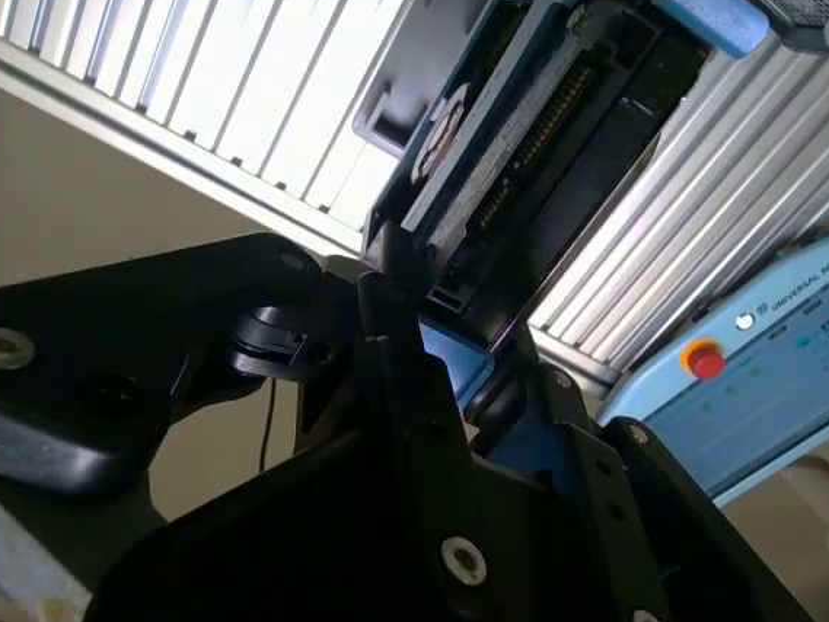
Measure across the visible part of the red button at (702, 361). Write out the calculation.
Real size ≈ 3.1 cm
Edges: (688, 361), (724, 361)
Size in the image = 724 - 688 = 36 px
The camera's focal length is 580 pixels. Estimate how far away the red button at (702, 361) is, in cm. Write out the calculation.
Depth = focal length * real size / size in the image = 580 * 3.1 / 36 = 49.9 cm
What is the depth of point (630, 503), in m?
0.09
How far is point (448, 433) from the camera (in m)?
0.08
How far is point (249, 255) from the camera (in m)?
0.10
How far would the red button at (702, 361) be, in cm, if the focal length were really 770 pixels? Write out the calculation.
Depth = focal length * real size / size in the image = 770 * 3.1 / 36 = 66.3 cm
